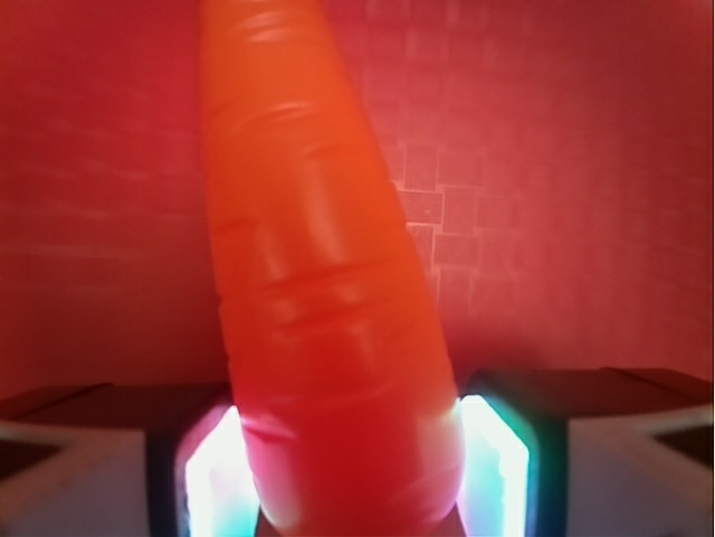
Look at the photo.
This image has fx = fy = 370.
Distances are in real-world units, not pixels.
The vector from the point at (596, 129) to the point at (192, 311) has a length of 11.4 cm.
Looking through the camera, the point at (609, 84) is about 9.3 cm away.
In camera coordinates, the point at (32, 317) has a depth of 8.2 cm.
